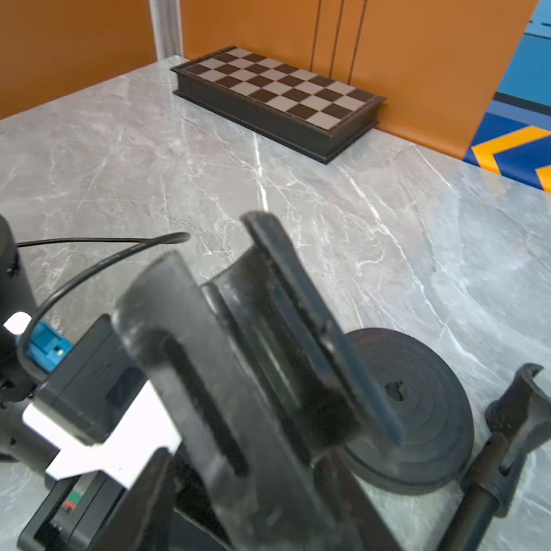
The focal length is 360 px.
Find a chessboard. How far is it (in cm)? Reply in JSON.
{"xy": [332, 110], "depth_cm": 50.7}
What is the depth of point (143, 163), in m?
0.48
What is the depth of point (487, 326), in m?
0.32
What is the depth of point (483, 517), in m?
0.20
